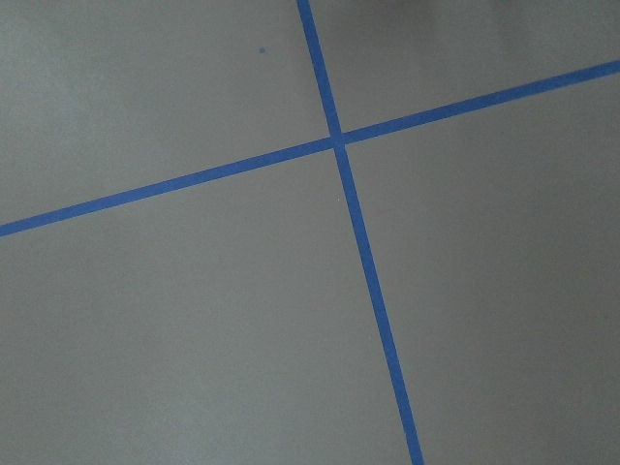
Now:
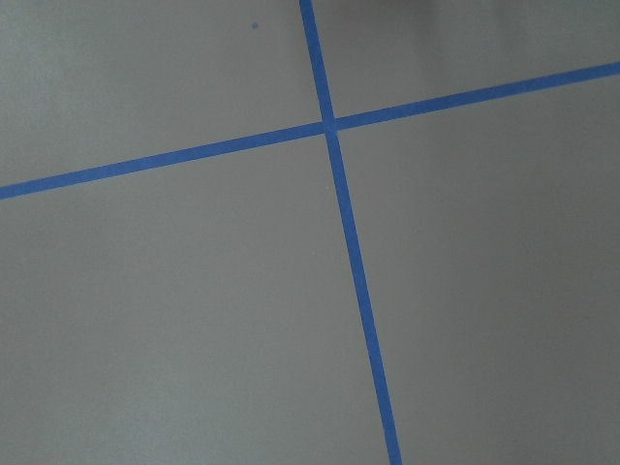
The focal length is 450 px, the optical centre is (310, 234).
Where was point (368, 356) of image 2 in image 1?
[386, 361]
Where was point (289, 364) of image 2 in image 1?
[310, 371]
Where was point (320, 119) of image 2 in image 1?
[328, 135]
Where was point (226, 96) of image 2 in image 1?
[238, 118]
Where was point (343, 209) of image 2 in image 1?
[354, 220]
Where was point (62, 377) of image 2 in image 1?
[100, 388]
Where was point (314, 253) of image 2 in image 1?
[328, 263]
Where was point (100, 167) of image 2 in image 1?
[125, 191]
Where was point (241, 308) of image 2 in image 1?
[262, 319]
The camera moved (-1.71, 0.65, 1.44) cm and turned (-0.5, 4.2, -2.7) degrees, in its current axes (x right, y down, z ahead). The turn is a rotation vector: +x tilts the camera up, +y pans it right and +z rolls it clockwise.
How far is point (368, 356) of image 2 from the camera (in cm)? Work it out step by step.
Same point in image 1: (386, 361)
Lens distortion: small
Corrected for the turn = (386, 361) rotated by (0.5, -4.2, 2.7) degrees = (346, 358)
Disparity in x = 346 − 368 = -22 px
Pixels from centre = 346 − 310 = 36 px
Depth = (focal length × move right − pixels from centre × move ahead) / disparity = (450 × (-1.71) − 36 × 1.44) / (-22) = (-769.5 − 51.84) / (-22) = -821.34 / (-22) = 37.3 cm
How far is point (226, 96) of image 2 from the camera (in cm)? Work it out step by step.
Same point in image 1: (238, 118)
Lens distortion: small
Corrected for the turn = (238, 118) rotated by (0.5, -4.2, 2.7) degrees = (209, 108)
Disparity in x = 209 − 226 = -17 px
Pixels from centre = 209 − 310 = -101 px
Depth = (focal length × move right − pixels from centre × move ahead) / disparity = (450 × (-1.71) − (-101) × 1.44) / (-17) = (-769.5 − (-145.44)) / (-17) = -624.06 / (-17) = 36.7 cm
